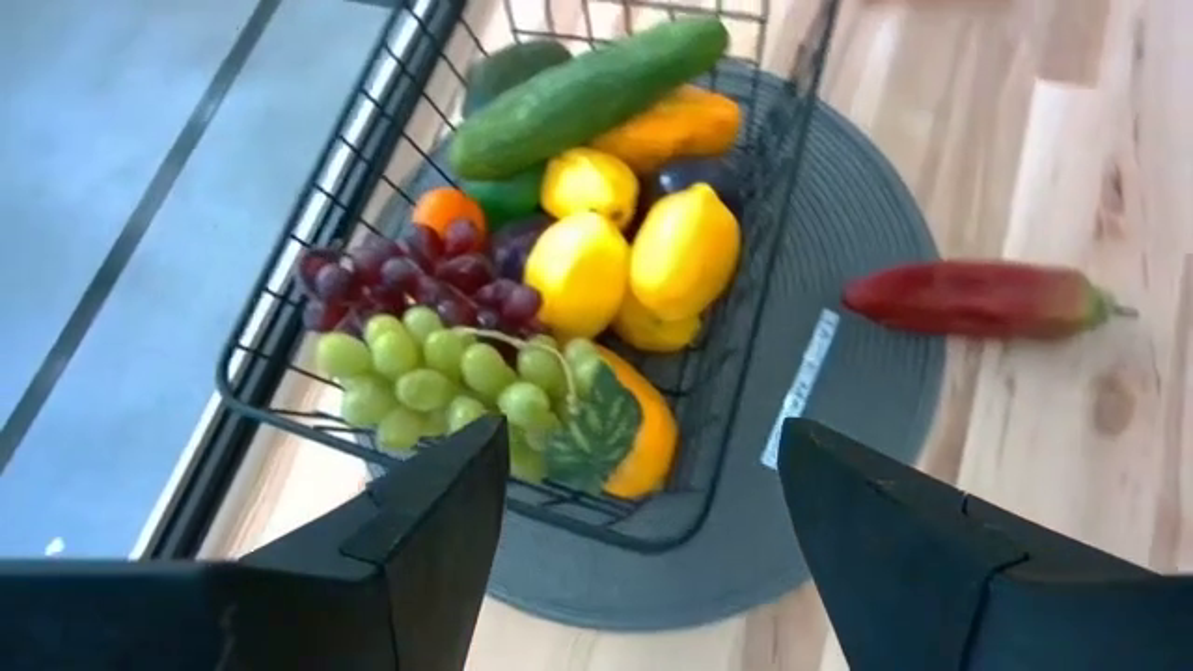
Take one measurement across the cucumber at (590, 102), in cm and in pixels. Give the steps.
Real span ≈ 4.2 cm
Endpoints: (570, 59), (605, 133)
Apparent span = √((605 - 570)² + (133 - 59)²) = 82 px
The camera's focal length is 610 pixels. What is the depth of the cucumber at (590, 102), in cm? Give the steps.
Distance from the camera = focal length · real span / apparent span = 610 · 4.2 / 82 = 31.2 cm
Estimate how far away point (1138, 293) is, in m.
0.324
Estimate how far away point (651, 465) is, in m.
0.296
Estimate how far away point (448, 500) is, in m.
0.073
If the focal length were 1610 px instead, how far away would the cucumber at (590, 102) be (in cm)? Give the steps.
Distance from the camera = focal length · real span / apparent span = 1610 · 4.2 / 82 = 82.5 cm
